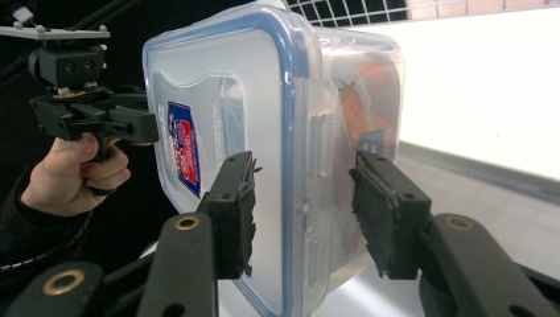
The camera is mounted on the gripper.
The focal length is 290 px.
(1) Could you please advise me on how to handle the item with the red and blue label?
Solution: Please grip it firmly but gently by its sides and keep the lid closed so the contents stay inside.
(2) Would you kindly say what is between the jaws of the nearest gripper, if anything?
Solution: A clear plastic container is between the gripper's jaws.
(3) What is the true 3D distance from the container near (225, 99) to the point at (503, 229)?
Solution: About 30.2 centimeters apart.
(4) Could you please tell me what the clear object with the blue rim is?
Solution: It is a see-through plastic storage container with a lid.
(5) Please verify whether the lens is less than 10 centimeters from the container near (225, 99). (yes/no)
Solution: No
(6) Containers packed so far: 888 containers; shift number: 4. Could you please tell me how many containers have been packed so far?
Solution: So far, 888 containers have been packed.
